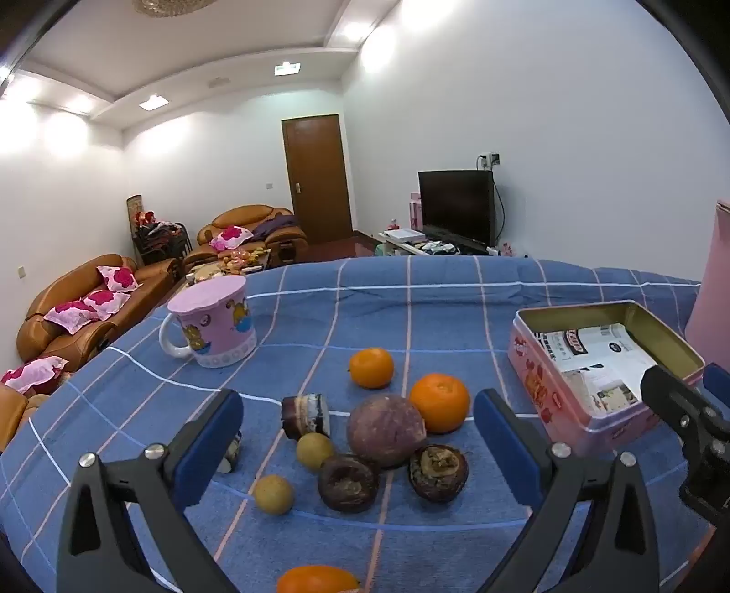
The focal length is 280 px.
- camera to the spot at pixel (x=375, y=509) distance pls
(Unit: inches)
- 5.5 in
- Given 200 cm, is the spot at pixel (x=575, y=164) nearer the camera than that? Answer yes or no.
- Yes
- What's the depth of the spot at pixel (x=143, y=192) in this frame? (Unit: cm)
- 311.1 cm
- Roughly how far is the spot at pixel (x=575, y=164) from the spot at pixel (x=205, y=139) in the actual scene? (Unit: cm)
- 446.0 cm
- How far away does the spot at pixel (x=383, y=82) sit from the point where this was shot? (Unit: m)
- 2.251 m
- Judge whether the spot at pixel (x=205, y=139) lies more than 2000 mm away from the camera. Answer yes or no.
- Yes
